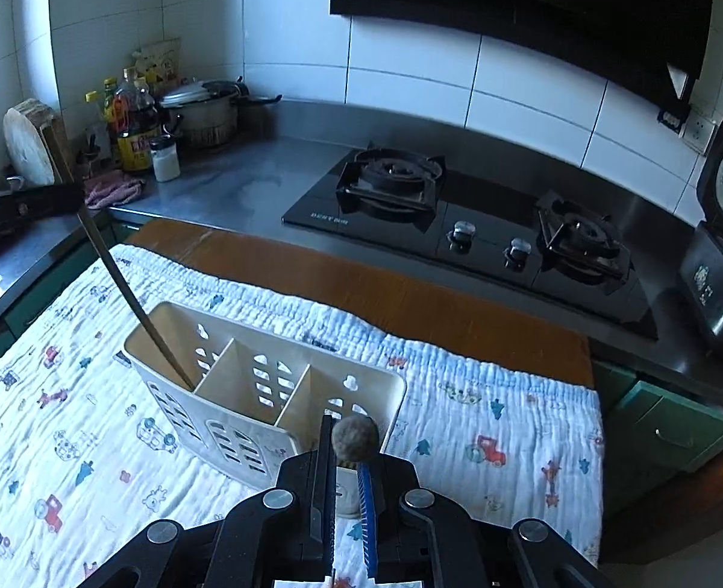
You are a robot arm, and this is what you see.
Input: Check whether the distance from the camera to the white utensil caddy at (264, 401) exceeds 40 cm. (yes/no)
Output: No
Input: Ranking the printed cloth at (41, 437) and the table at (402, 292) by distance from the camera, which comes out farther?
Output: The table
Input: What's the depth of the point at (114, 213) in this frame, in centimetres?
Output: 68.6 cm
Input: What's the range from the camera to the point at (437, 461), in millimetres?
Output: 326 mm
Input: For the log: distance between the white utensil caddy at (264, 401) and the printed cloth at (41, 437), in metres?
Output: 0.283 m
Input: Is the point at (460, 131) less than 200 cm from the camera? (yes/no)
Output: Yes
